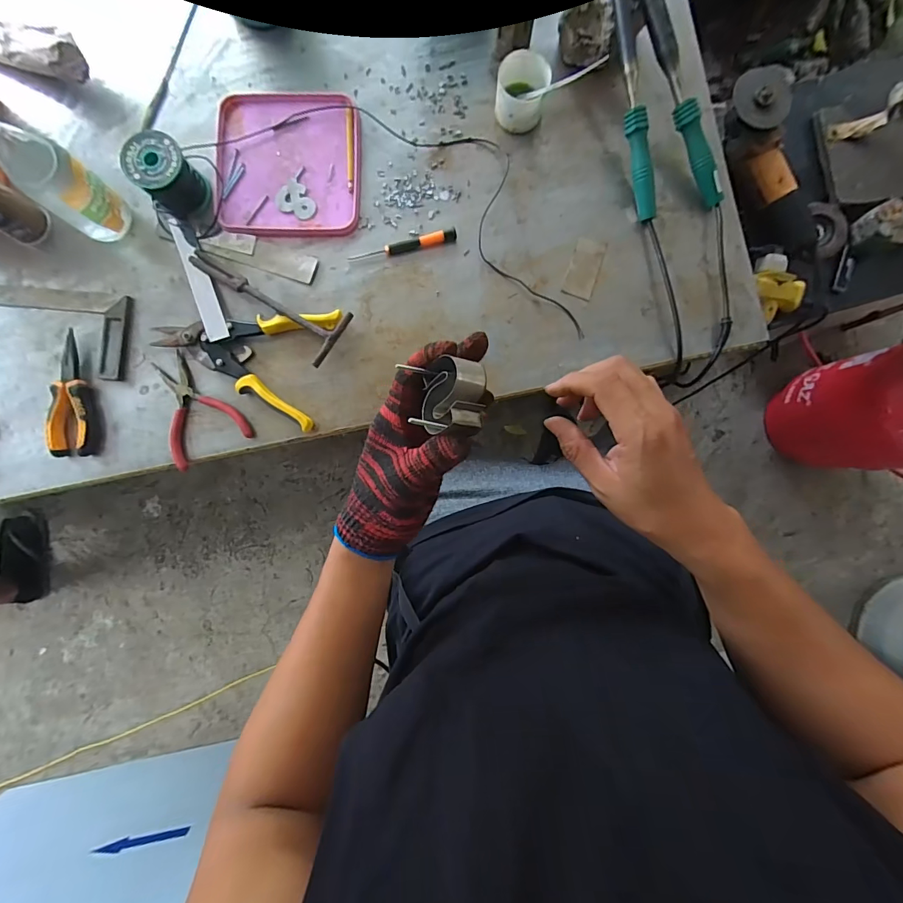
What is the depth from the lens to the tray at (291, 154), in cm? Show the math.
Opposite edges: (216, 165), (361, 165)
Actual size across the line of sight ≈ 19.2 cm
Size in pixels = 361 - 216 = 145 px
Focal length ≈ 430 px
Depth = focal length * actual size / size in pixels = 430 * 19.2 / 145 = 56.9 cm
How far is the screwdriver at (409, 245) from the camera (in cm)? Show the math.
Opposite edges: (348, 259), (456, 234)
Actual size across the line of sight ≈ 14.6 cm
Size in pixels = sqrt((456 - 348)^2 + (259 - 234)^2) = 111 px
Depth = focal length * actual size / size in pixels = 430 * 14.6 / 111 = 56.6 cm
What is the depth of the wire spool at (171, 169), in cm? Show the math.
Opposite edges: (128, 139), (209, 209)
Actual size across the line of sight ≈ 13.4 cm
Size in pixels = sqrt((209 - 128)^2 + (209 - 139)^2) = 107 px
Depth = focal length * actual size / size in pixels = 430 * 13.4 / 107 = 53.9 cm
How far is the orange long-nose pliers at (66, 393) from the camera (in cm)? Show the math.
Opposite edges: (70, 328), (70, 457)
Actual size across the line of sight ≈ 16.4 cm
Size in pixels = 457 - 328 = 129 px
Depth = focal length * actual size / size in pixels = 430 * 16.4 / 129 = 54.7 cm
